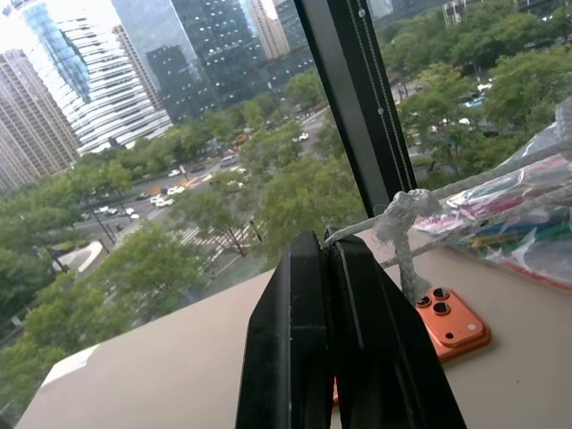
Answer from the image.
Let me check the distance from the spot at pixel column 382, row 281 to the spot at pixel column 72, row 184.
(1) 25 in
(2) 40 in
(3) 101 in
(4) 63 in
2
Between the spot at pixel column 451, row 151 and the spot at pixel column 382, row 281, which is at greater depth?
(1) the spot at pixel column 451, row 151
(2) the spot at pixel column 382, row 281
1
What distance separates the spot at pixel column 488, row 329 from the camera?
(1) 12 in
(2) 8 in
1
